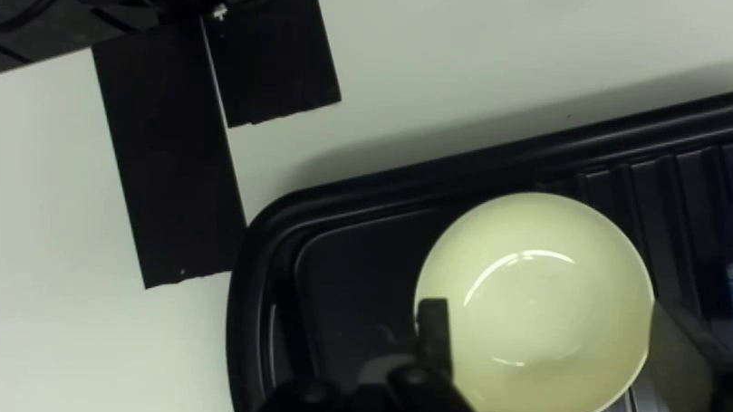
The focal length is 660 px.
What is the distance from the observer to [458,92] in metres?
0.267

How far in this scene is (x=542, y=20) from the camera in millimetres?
261

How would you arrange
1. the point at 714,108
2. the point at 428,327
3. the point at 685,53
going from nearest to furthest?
the point at 428,327 → the point at 714,108 → the point at 685,53

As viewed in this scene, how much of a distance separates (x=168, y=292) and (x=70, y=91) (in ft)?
0.312

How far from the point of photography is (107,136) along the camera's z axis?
0.296m

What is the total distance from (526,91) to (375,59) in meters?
0.062

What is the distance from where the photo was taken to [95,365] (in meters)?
0.295

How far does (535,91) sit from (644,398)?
0.129m

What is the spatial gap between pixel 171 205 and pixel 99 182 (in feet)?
0.110

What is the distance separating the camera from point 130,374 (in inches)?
11.50

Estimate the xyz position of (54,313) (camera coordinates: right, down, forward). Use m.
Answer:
(-0.135, 0.047, 0.299)

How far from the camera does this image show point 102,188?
0.296m

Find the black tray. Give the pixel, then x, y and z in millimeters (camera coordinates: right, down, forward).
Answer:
[358, 287], at (-3, 33, 270)

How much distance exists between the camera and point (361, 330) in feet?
0.883

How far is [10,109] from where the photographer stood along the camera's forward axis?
30.5 cm

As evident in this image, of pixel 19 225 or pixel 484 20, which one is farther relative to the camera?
pixel 19 225

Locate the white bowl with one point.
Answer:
(535, 287)

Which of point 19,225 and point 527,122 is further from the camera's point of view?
point 19,225

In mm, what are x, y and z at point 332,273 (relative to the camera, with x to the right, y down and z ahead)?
(-14, 28, 272)
